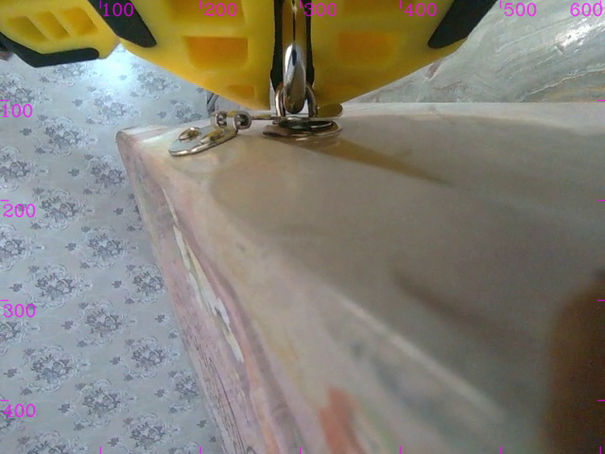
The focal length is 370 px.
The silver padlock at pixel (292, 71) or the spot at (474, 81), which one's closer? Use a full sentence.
Of the spot at (474, 81) and the silver padlock at pixel (292, 71), the one in front from the camera's view is the silver padlock at pixel (292, 71).
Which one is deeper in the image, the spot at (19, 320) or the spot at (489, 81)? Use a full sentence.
Comparing how far the spot at (489, 81) and the spot at (19, 320) are from the camera, the farther is the spot at (19, 320).
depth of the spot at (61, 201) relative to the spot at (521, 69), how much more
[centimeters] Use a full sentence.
Measured from the camera, the spot at (61, 201) sits behind the spot at (521, 69) by 40.8 centimeters.
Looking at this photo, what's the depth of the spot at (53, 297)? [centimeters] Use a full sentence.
The spot at (53, 297) is at a depth of 54.0 centimeters.
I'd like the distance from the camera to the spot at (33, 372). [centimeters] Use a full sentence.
Measured from the camera, the spot at (33, 372) is 51.7 centimeters away.
